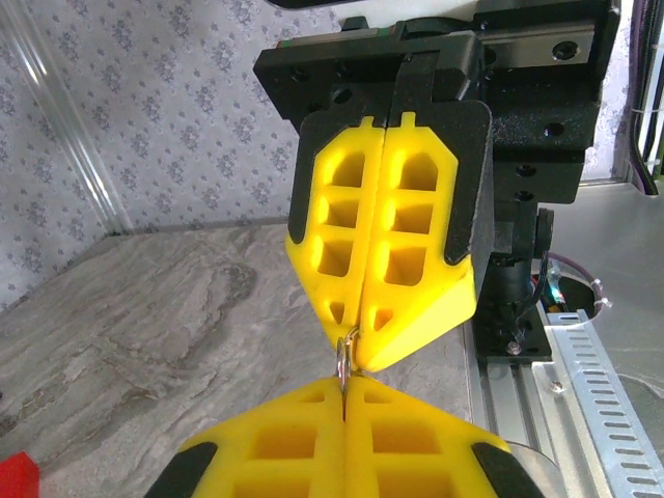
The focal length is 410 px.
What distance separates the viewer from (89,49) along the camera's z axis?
2.417ft

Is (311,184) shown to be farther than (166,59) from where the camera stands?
No

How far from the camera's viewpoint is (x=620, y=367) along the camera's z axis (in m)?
0.369

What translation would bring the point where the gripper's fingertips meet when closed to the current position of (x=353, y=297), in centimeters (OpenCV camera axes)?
(0.3, -2.3, 1.1)

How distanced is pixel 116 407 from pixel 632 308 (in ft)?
1.848

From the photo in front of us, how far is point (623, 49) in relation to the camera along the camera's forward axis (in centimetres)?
59.0

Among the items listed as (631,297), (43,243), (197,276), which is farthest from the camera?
(43,243)

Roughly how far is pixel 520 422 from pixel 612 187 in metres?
0.502

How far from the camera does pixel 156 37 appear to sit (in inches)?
27.83

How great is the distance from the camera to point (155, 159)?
83.5 cm

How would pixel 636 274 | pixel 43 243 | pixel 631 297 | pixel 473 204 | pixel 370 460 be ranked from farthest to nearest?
pixel 43 243 > pixel 636 274 > pixel 631 297 > pixel 473 204 > pixel 370 460

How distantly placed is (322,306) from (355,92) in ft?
0.202

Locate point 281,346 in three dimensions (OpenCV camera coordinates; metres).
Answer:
(-0.065, 0.112, 0.475)

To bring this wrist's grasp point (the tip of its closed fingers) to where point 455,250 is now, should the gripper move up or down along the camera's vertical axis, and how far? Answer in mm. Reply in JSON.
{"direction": "up", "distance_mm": 35}

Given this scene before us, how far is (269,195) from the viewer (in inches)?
32.72

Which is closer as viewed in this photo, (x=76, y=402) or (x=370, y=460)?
(x=370, y=460)

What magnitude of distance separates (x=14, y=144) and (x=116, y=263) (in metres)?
0.276

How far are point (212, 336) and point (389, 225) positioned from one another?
1.496 feet

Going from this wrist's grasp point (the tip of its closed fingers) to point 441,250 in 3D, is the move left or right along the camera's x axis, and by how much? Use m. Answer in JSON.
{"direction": "right", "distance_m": 0.024}

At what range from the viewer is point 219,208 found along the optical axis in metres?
0.869

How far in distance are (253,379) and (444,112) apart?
396 millimetres

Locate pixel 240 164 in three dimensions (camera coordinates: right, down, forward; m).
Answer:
(-0.192, -0.169, 0.806)

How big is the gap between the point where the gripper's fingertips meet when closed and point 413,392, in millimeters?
318

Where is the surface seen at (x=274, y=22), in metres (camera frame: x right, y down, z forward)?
(-0.103, -0.373, 0.662)

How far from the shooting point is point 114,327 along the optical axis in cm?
56.5

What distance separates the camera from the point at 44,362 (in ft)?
1.723

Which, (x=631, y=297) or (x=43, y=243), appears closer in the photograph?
(x=631, y=297)
